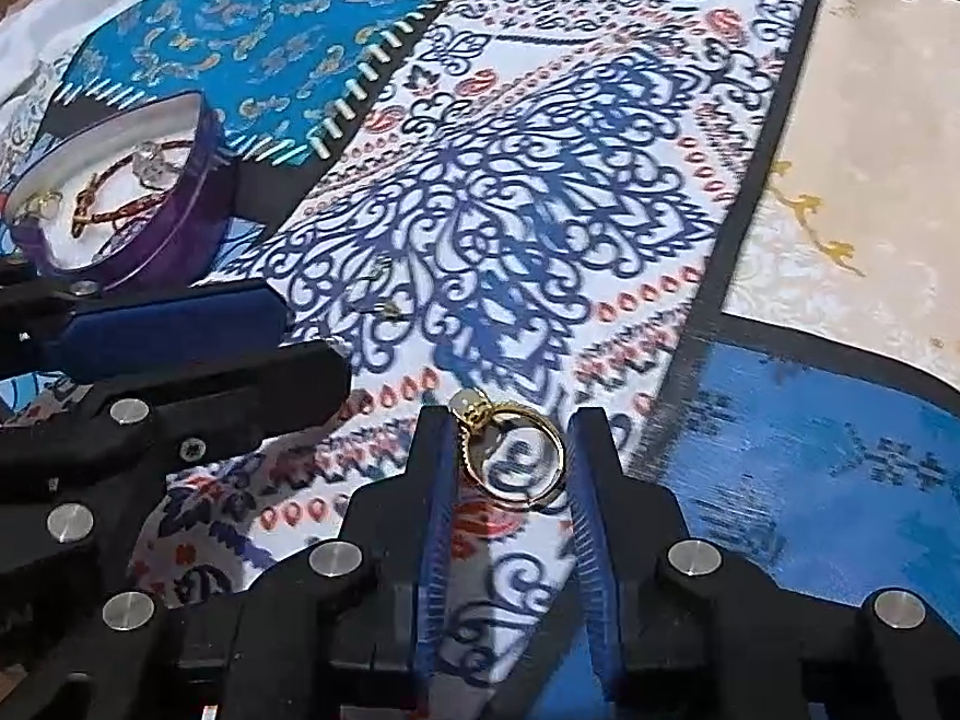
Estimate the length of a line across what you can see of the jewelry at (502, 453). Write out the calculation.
Physical size ≈ 2.0 cm
Edge pixels: (488, 497), (519, 403)
Size in pixels = √((519 − 488)² + (497 − 403)²) = 99 px
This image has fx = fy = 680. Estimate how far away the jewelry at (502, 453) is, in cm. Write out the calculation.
Distance = focal length × physical size / size in pixels = 680 × 2.0 / 99 = 13.7 cm
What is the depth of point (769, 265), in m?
0.144
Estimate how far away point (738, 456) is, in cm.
11.7
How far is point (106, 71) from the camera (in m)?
0.311
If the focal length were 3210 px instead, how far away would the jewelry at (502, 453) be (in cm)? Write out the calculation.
Distance = focal length × physical size / size in pixels = 3210 × 2.0 / 99 = 64.8 cm
